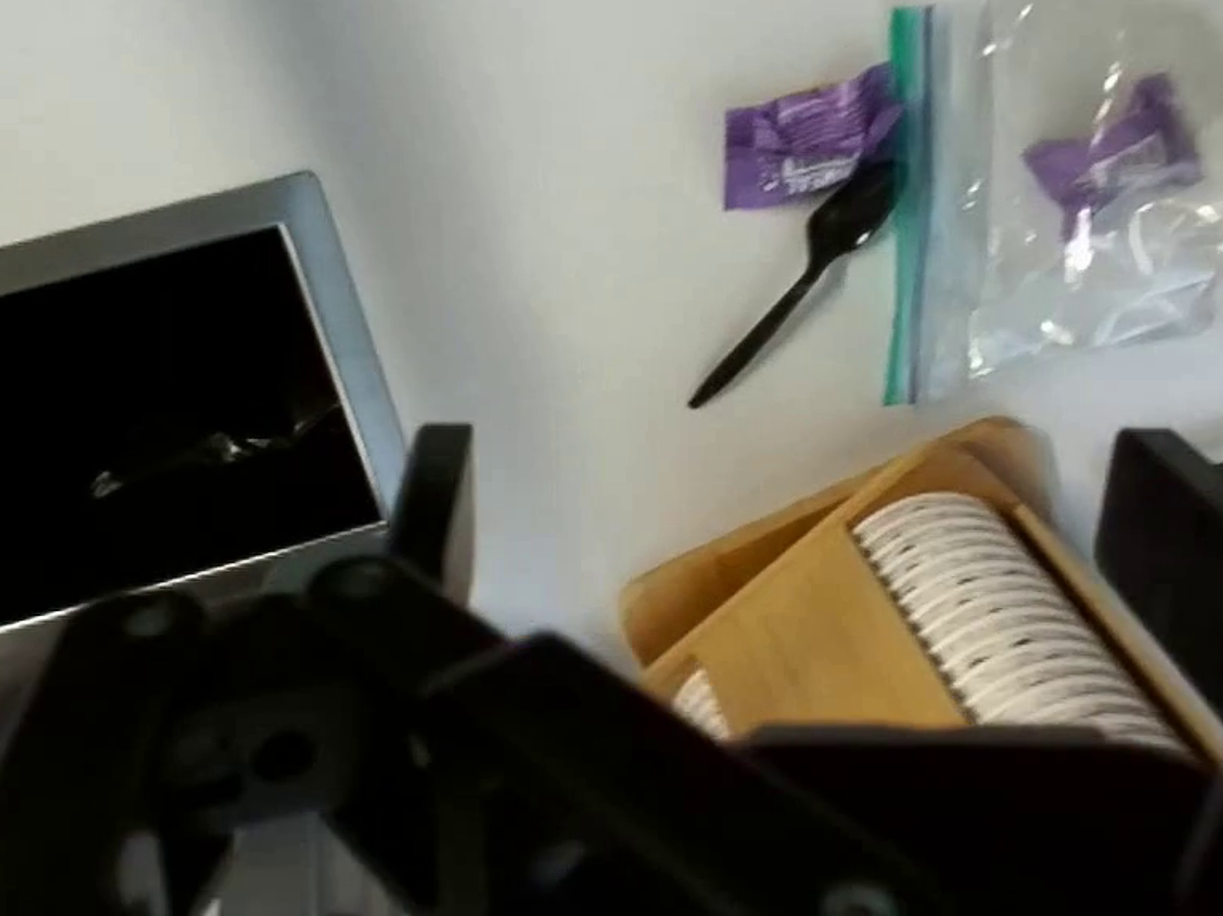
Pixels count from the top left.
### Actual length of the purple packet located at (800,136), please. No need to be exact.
7 cm

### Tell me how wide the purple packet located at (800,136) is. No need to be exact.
4 cm

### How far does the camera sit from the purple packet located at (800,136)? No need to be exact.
44 cm

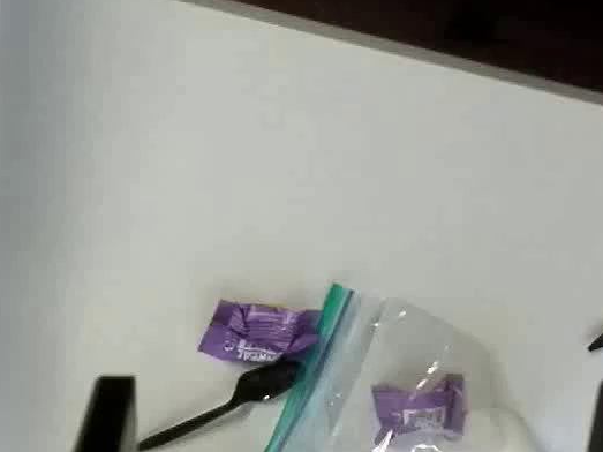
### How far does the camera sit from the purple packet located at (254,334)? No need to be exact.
54 cm

